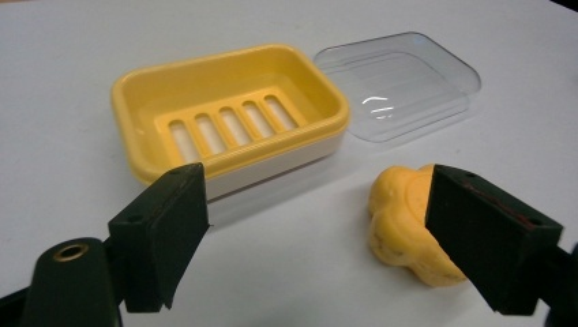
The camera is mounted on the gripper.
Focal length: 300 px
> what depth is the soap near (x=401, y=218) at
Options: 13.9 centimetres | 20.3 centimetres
13.9 centimetres
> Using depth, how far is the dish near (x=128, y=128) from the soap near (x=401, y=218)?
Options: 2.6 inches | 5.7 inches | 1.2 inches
5.7 inches
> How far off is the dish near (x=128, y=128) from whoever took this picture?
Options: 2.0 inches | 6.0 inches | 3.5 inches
6.0 inches
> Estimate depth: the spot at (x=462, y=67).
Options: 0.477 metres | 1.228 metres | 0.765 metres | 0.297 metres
0.297 metres
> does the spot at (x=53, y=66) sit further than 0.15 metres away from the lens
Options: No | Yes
Yes
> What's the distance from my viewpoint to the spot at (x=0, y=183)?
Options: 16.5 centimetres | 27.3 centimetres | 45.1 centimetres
16.5 centimetres
